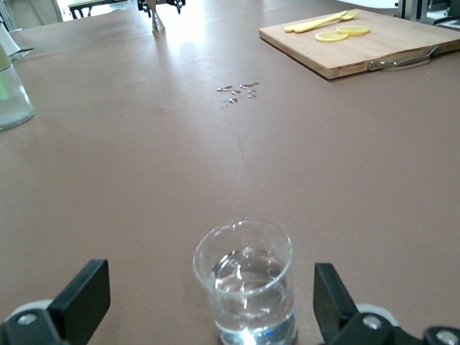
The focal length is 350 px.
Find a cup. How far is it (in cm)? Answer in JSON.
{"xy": [242, 260], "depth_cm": 21.0}
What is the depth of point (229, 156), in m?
0.360
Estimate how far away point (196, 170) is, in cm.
34.6
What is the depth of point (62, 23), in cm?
155.3
